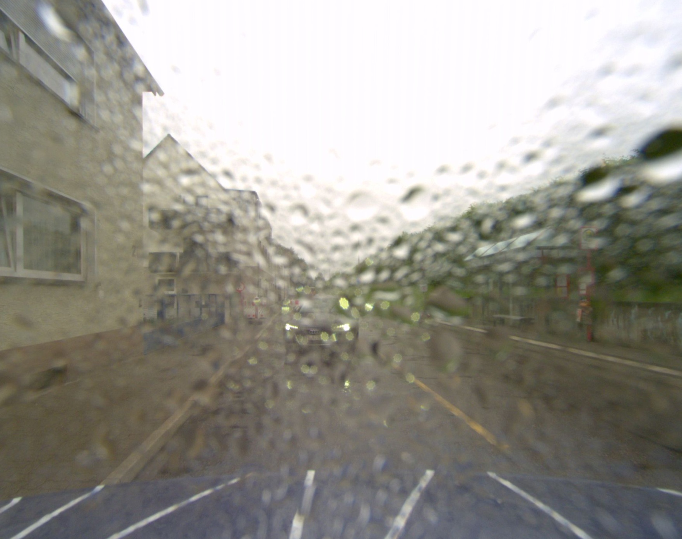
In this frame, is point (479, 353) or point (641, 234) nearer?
point (479, 353)

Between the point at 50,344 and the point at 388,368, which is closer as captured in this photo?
the point at 50,344

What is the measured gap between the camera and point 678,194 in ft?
32.0

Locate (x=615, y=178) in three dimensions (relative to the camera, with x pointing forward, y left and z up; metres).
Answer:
(11.36, -8.00, 2.60)

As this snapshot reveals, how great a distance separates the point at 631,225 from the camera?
1126cm

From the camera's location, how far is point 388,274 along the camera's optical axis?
40027mm

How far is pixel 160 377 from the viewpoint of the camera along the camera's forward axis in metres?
6.47

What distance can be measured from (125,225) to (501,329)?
1293cm

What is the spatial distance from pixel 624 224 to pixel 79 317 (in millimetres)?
14204

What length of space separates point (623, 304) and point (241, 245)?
20.5m

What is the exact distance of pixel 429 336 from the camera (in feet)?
43.8

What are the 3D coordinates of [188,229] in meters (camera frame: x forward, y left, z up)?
(22.69, 10.17, 2.62)

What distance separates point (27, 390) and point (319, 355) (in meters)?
5.79

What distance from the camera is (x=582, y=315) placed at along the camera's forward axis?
9626 millimetres

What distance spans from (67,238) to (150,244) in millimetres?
19488

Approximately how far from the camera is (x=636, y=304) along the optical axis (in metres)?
9.17

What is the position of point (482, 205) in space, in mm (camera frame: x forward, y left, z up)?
(19716, -7375, 3334)

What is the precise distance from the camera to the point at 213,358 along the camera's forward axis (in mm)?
8617

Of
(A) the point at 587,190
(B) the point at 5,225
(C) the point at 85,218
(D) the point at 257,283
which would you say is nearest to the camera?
(B) the point at 5,225

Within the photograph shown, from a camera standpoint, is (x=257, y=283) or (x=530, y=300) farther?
(x=257, y=283)

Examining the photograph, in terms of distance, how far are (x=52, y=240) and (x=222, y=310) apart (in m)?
11.6

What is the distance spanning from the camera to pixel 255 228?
2443 cm

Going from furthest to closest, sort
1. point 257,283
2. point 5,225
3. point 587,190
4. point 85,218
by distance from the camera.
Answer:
point 257,283 > point 587,190 > point 85,218 > point 5,225
